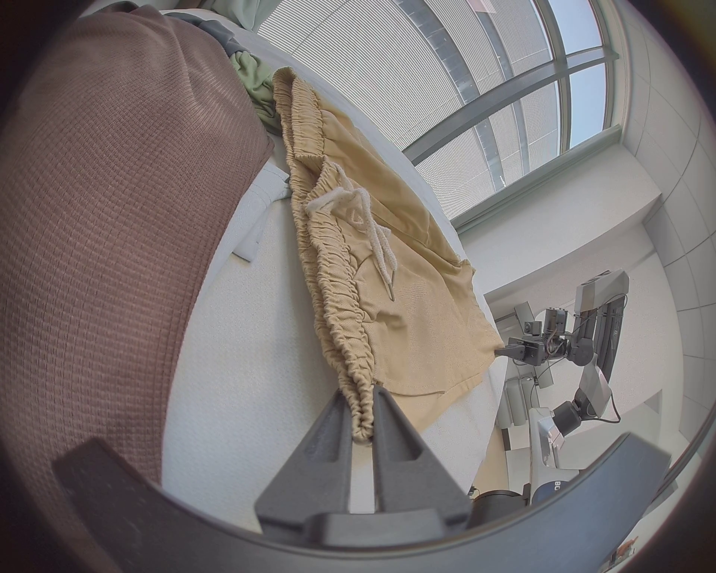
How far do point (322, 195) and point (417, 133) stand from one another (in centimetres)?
156.6

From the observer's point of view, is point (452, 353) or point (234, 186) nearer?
point (234, 186)

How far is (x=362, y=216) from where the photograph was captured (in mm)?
138

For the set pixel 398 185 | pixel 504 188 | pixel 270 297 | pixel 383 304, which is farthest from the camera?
pixel 504 188

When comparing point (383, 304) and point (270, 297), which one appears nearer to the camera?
point (270, 297)

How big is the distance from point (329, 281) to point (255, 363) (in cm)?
5.4

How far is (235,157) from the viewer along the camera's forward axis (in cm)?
8.4

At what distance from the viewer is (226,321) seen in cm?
7.3

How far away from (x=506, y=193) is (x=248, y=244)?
2.327 m

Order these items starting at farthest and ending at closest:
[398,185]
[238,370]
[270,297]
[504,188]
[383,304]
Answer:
[504,188]
[398,185]
[383,304]
[270,297]
[238,370]

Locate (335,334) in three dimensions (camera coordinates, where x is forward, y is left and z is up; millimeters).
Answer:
(87, 10, -22)

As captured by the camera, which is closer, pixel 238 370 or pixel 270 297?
pixel 238 370

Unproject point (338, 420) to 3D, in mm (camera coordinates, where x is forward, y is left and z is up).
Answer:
(63, 7, -50)

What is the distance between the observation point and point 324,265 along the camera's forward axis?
0.103 m

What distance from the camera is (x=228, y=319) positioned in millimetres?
74

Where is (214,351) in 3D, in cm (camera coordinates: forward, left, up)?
(6.4, 5.8, -2.6)

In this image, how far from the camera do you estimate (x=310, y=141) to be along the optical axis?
0.129 metres

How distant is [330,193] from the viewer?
0.118 m

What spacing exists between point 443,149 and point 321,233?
1.639 meters

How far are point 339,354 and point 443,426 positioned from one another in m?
0.161

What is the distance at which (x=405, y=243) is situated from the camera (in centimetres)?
23.4

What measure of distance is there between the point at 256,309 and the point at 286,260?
39mm

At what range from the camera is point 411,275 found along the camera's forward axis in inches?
8.11
